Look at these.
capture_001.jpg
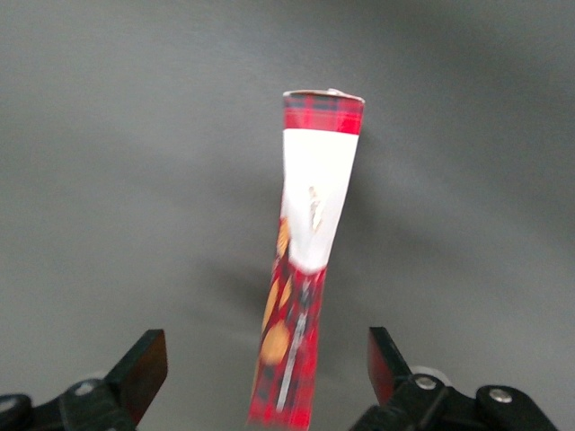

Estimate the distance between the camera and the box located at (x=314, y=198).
7.1 inches
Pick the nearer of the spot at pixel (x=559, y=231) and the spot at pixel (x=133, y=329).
The spot at pixel (x=559, y=231)
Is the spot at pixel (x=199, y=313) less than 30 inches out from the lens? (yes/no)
Yes
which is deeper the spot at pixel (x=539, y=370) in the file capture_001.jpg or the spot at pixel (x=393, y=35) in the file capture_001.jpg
The spot at pixel (x=539, y=370) in the file capture_001.jpg
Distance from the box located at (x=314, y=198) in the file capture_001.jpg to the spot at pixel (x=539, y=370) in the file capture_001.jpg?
11.4 inches
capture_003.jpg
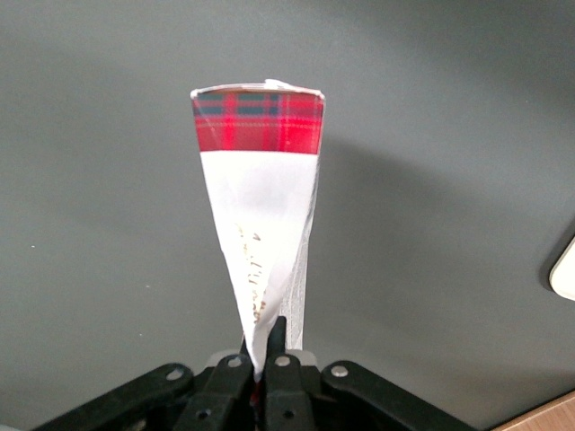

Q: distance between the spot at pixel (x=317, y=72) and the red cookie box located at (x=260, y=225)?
14.4 inches
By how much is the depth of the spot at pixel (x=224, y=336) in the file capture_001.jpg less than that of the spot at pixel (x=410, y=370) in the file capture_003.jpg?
10.3 inches
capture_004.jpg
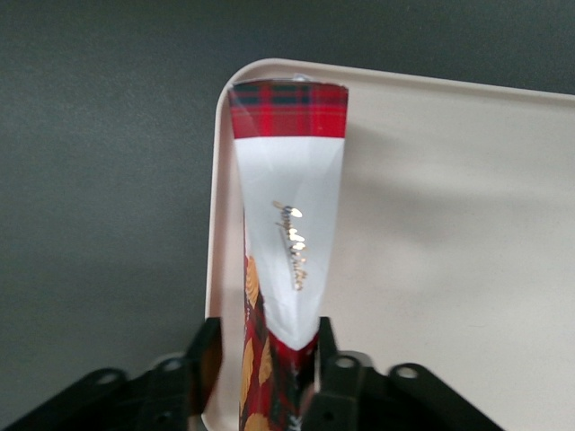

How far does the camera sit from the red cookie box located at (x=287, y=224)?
4.8 inches
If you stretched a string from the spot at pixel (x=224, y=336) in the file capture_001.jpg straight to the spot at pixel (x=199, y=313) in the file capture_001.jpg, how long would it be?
1.3 inches
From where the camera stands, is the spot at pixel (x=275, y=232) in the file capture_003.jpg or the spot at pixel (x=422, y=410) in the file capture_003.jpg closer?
The spot at pixel (x=422, y=410) in the file capture_003.jpg
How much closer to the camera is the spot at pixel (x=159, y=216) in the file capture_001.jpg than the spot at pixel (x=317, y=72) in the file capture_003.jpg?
5.1 inches
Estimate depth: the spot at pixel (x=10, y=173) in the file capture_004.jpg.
8.5 inches
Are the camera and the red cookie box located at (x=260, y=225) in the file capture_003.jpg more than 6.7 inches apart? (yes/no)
No
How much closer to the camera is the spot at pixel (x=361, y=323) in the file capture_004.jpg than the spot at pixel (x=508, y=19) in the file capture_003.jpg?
5.7 inches
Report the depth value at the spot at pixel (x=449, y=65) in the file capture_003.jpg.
16.3 inches
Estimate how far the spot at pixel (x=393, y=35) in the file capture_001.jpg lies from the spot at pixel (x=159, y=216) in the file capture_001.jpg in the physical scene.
9.5 inches
